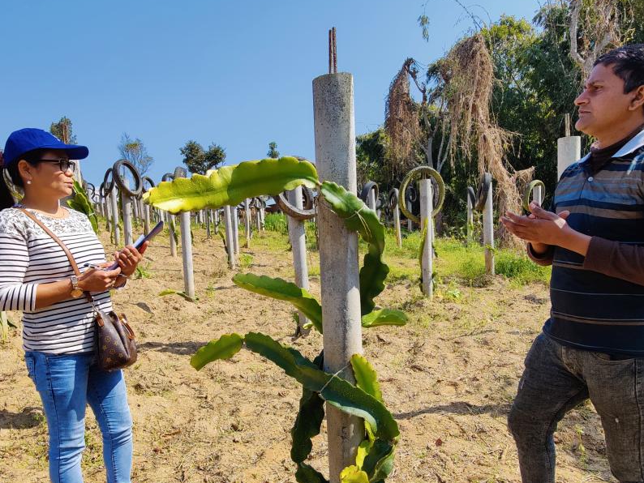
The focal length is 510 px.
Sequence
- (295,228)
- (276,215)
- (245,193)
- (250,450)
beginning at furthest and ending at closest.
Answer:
(276,215)
(295,228)
(250,450)
(245,193)

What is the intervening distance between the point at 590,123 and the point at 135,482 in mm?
2539

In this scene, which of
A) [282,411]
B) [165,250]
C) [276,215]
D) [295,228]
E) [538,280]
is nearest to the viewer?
[282,411]

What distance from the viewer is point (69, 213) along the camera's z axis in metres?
1.97

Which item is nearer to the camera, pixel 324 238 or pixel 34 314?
pixel 324 238

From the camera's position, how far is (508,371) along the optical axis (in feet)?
12.6

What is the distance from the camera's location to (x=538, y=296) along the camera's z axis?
6.34m

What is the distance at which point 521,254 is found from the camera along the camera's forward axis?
8401 mm

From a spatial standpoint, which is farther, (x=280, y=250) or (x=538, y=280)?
(x=280, y=250)

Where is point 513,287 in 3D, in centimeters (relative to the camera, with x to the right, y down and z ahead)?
(254, 63, 686)

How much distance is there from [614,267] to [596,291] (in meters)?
0.17

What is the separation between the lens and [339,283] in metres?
1.41

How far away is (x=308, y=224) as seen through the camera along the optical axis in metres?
17.4

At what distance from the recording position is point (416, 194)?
993 centimetres

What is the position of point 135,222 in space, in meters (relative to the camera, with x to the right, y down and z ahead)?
(-4.95, -0.48, 13.24)

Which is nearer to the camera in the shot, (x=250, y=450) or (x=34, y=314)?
(x=34, y=314)

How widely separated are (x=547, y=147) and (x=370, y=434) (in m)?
19.3

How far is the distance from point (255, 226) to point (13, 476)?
15868 mm

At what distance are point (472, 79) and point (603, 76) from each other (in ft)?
27.4

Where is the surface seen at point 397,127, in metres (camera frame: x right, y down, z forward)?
(2.14, -3.21, 15.10)

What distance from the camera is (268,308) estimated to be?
19.2 feet

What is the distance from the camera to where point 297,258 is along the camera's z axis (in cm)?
463

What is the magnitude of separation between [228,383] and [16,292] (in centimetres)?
229
